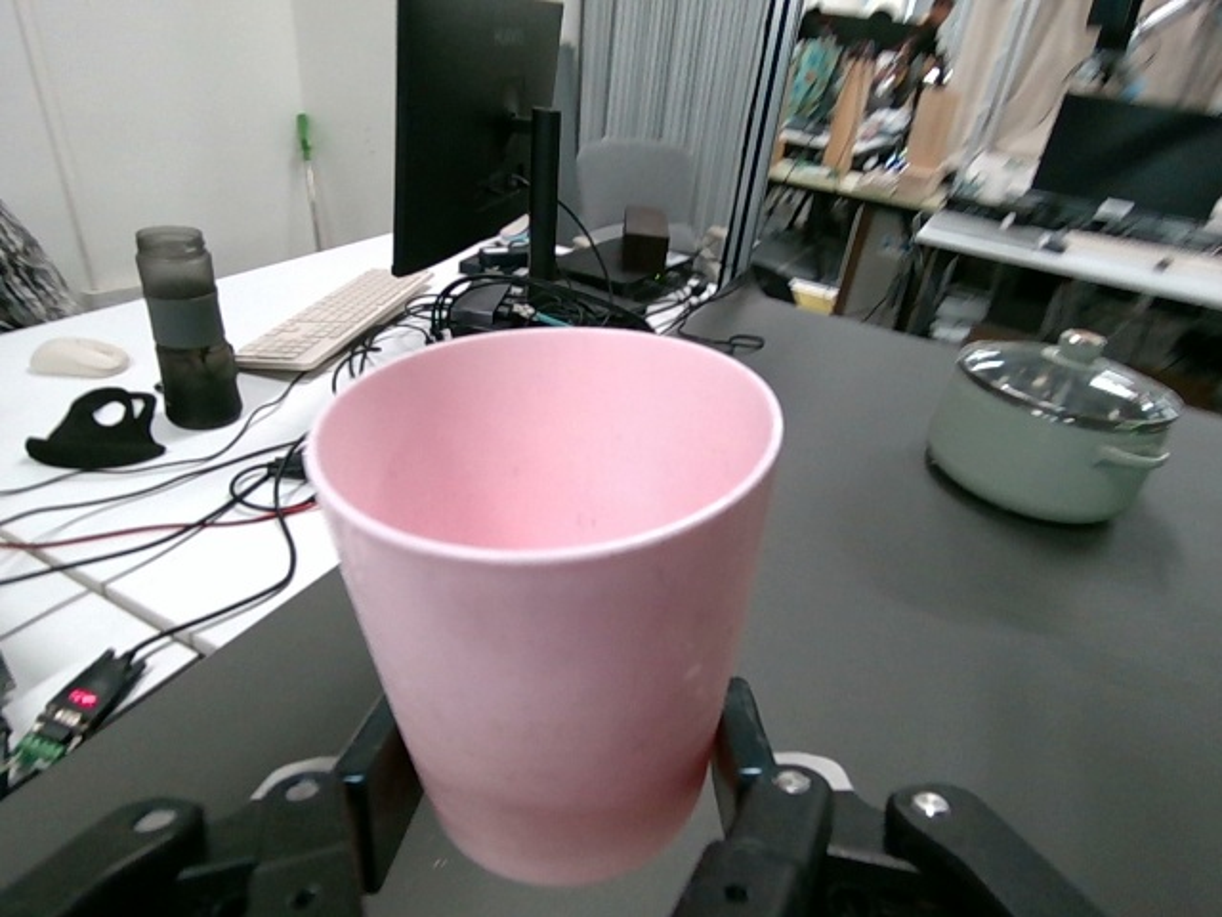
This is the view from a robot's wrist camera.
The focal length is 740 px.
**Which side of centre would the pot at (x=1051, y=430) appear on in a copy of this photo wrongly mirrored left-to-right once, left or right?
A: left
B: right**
A

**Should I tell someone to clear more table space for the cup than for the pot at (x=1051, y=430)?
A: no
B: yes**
A

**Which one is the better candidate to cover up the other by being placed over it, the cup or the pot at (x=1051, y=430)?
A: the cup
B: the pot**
B

